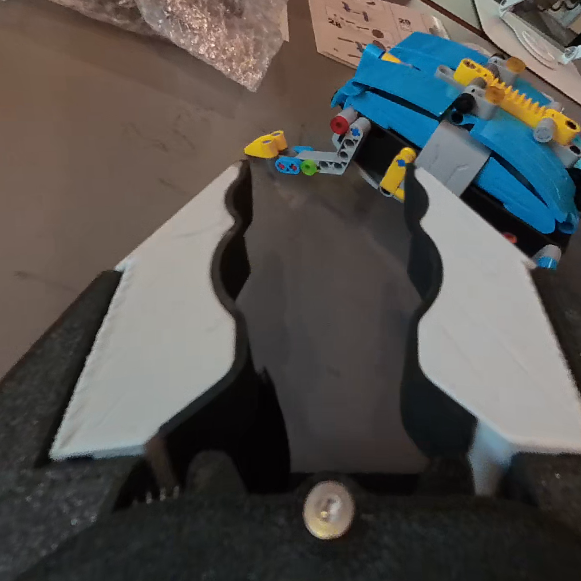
**Question:** Depth to point (295, 419), please. [inches] Roughly is fine. Leave out the unit.
**Answer:** 8

**Question:** From where this photo was taken, how far away is point (339, 31) in inches? Roughly is fine. Leave out the unit.
**Answer:** 14

**Question:** If I'm looking through this camera, how far away is point (253, 445) in inches? Roughly is fine. Leave out the unit.
**Answer:** 7

**Question:** Can you tell me which is farther away, point (393, 206) or point (124, 459)?
**Answer:** point (393, 206)

**Question:** Is point (45, 448) more than 1.7 in from where the picture was taken? True or false?
**Answer:** true

**Question:** Distance from camera to point (7, 527): does it exceed 1 in? True or false?
**Answer:** true

**Question:** Find the real distance, not the image one, between point (45, 448) and point (339, 31). [inches] Roughly is fine. Leave out the unit.
**Answer:** 15

